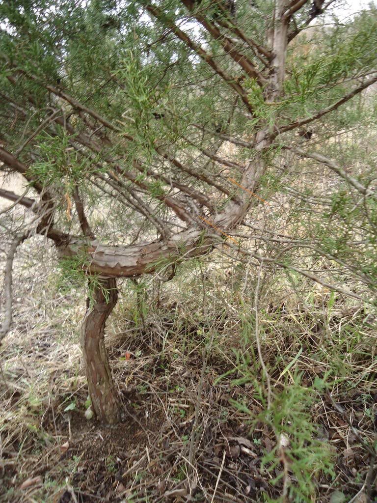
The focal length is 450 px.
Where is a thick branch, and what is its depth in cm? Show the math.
Position in the image: (82, 215)
Opposite edges: (74, 187), (91, 238)
Size in the image = √((91 − 74)² + (238 − 187)²) = 54 px
Real size ≈ 16.0 cm
Distance = focal length × real size ÷ size in the image = 450 × 16.0 ÷ 54 = 133.3 cm
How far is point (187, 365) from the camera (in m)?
1.91
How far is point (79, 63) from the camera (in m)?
1.22
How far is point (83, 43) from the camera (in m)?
1.16
